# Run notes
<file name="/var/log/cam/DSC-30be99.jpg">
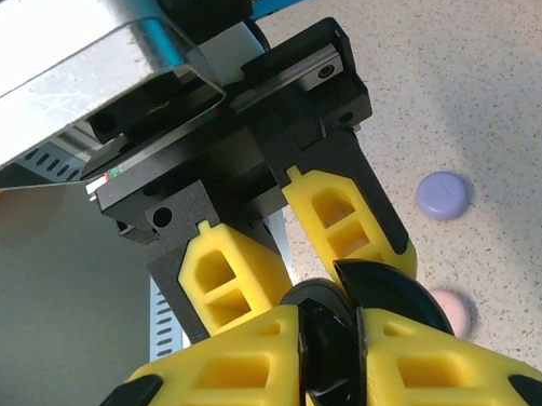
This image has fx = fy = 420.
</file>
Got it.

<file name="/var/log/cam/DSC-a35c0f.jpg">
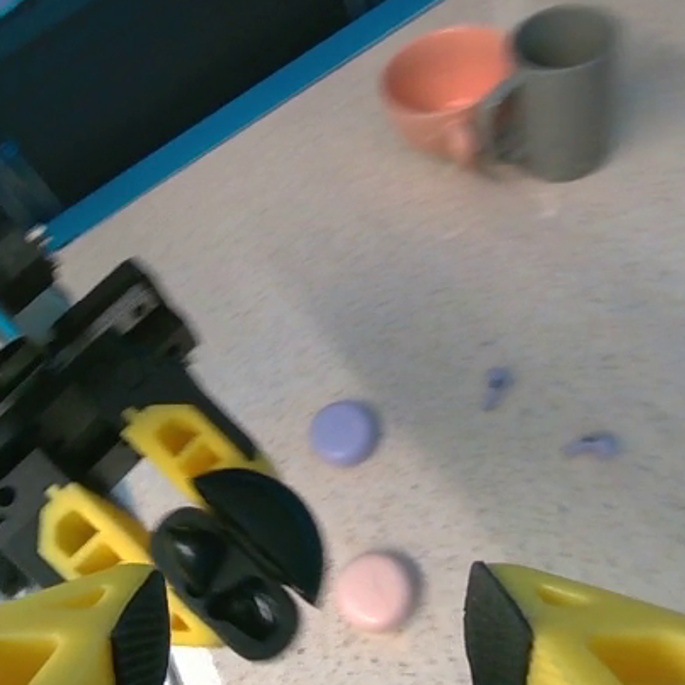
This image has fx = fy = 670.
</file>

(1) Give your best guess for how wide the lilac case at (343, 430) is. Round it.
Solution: Just about 0.05 metres.
